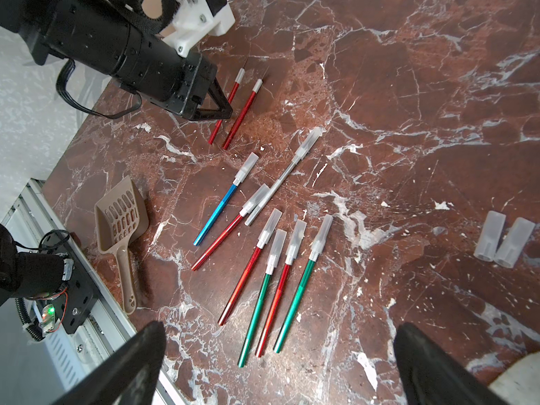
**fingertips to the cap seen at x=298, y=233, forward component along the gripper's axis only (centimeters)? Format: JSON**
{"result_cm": 15.7}

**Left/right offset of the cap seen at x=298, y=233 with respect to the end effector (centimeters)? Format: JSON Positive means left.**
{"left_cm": -2.1}

